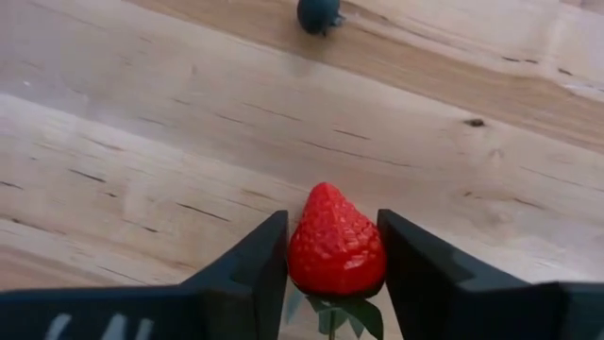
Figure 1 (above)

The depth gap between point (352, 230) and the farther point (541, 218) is 0.02 m.
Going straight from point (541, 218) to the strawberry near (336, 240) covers 0.08 m.
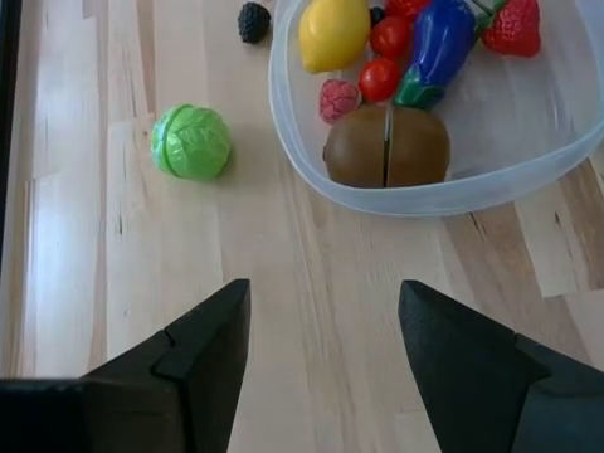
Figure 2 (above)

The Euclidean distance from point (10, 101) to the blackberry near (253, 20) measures 0.23 m.
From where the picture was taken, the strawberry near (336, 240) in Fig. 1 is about 0.09 m away.
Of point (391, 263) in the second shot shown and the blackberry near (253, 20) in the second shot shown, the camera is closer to point (391, 263) in the second shot shown.
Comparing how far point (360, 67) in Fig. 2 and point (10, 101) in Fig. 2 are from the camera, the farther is point (10, 101) in Fig. 2.
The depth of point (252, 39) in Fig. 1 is 0.11 m.
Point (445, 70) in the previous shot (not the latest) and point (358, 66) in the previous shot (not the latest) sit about 0.03 m from each other.
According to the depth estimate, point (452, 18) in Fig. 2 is 0.23 m from the camera.
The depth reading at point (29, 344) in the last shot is 0.28 m.
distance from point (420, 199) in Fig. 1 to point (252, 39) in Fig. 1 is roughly 0.08 m
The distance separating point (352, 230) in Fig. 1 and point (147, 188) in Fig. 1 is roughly 0.08 m.
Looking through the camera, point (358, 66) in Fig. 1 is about 0.11 m away.
